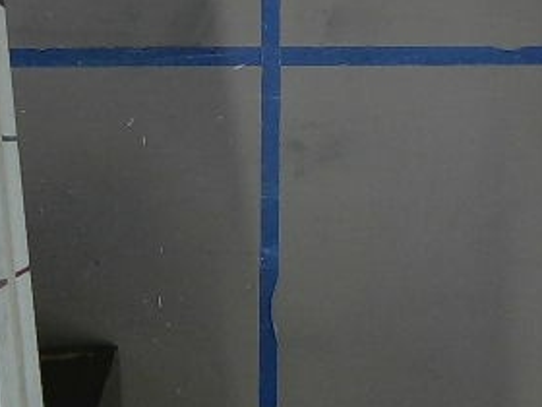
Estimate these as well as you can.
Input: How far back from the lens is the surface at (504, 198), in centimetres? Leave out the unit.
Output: 48.5
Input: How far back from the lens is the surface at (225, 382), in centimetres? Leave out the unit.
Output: 49.6
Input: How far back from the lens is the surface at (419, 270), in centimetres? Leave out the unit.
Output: 49.0
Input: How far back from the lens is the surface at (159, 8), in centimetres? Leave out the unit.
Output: 45.6
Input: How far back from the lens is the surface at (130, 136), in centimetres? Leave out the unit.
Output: 46.8
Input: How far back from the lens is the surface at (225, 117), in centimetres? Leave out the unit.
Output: 46.9
